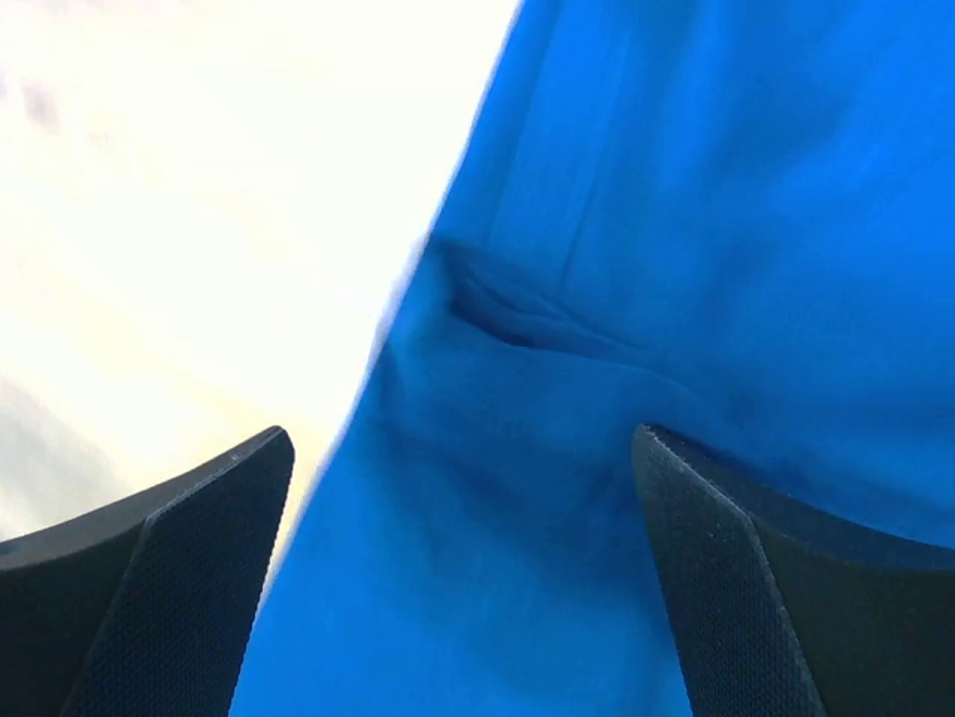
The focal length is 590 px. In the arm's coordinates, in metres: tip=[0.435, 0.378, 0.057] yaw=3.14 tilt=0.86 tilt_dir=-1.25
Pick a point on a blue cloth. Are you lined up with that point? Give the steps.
Blue cloth: pixel (694, 224)
Spot straight below the gripper: (492, 421)
Gap right in the picture ≈ 0.056 m
Gap up in the picture ≈ 0.054 m
Picture right, in the arm's axes = (cos(yaw), sin(yaw)) = (cos(3.14), sin(3.14)) = (-1.000, 0.002)
Picture up, in the arm's axes = (-sin(yaw), cos(yaw)) = (-0.002, -1.000)
Move = gap right × picture right + gap up × picture up = 0.056 × (-1.000, 0.002) + 0.054 × (-0.002, -1.000) = (-0.056, -0.054) m
Goal = tip + move = (0.435, 0.378) + (-0.056, -0.054) = (0.379, 0.324) m
Length of the move = √((-0.056)² + (-0.054)²) = 0.078 m
Lined up (within 0.02 m)? 0.078 ≥ 0.02, so no
